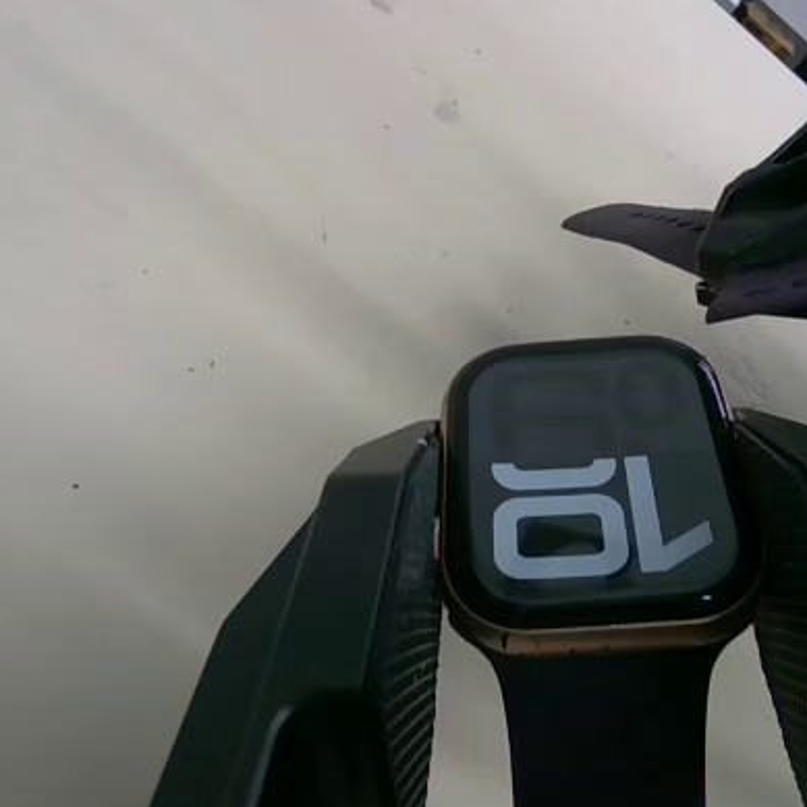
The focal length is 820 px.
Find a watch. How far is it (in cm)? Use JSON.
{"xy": [598, 540], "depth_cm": 8.6}
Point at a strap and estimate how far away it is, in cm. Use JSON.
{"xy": [606, 731], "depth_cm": 8.3}
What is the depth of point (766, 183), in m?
0.122
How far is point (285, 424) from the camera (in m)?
0.182
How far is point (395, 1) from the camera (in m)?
0.316
